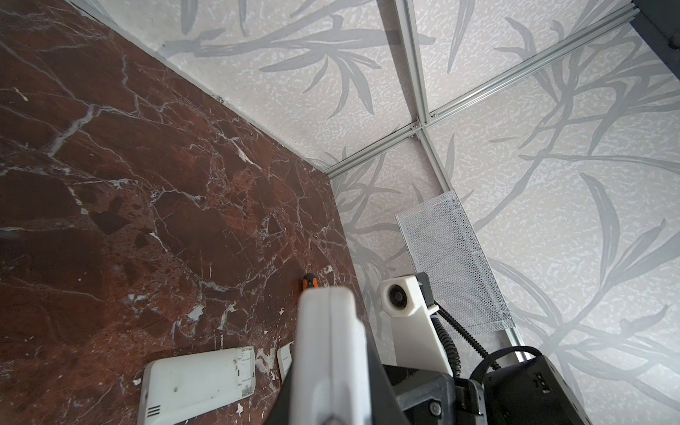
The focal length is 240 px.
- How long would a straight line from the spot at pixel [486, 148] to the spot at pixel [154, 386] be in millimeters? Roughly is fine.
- 885 mm.
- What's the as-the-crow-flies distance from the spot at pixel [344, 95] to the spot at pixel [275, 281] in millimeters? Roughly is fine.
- 469 mm.
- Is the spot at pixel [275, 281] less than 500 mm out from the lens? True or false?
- True.
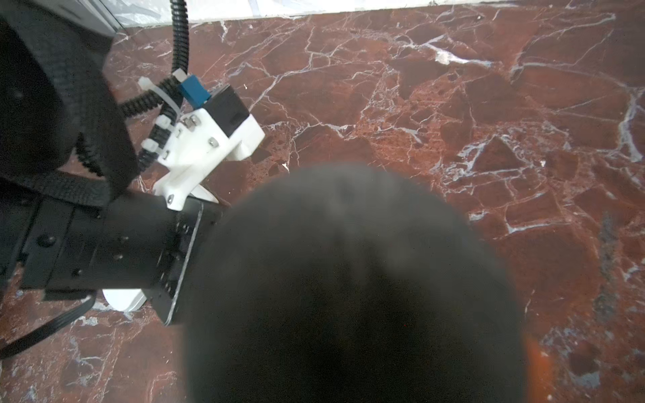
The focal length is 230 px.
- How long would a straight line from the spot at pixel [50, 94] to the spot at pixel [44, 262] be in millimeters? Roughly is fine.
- 71 mm.
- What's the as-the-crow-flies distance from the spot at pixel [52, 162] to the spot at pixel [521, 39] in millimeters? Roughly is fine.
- 440 mm.
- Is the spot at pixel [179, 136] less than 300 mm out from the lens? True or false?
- True.
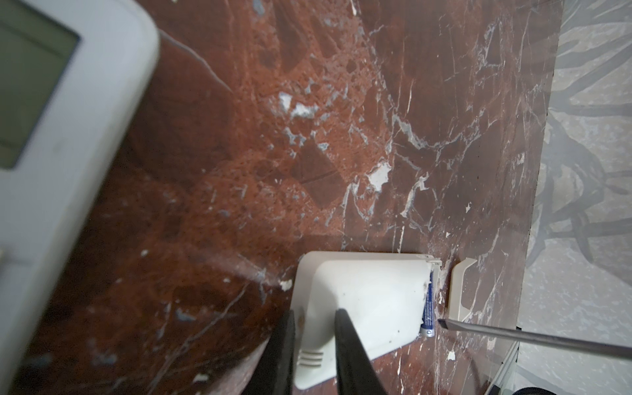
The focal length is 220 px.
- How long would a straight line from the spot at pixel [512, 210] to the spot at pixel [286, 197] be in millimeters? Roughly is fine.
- 423 mm.
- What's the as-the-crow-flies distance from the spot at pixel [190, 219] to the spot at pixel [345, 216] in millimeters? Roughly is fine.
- 73 mm.
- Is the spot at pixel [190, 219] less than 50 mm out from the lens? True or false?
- False.
